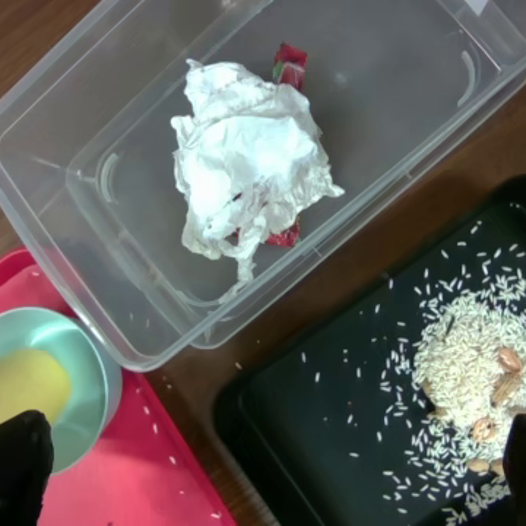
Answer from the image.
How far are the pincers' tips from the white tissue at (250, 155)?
The fingertips are 24 cm from the white tissue at (250, 155).
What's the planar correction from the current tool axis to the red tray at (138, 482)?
The alignment correction needed for the red tray at (138, 482) in gripper coordinates is 11 cm to the left and 24 cm down.
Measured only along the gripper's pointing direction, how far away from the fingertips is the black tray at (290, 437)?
Looks like 19 cm.
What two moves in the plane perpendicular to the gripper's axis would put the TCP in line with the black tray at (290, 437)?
Aligning the claw with the black tray at (290, 437) in the tool frame takes 1 cm to the right and 19 cm down.
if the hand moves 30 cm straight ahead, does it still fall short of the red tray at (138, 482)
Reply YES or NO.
NO.
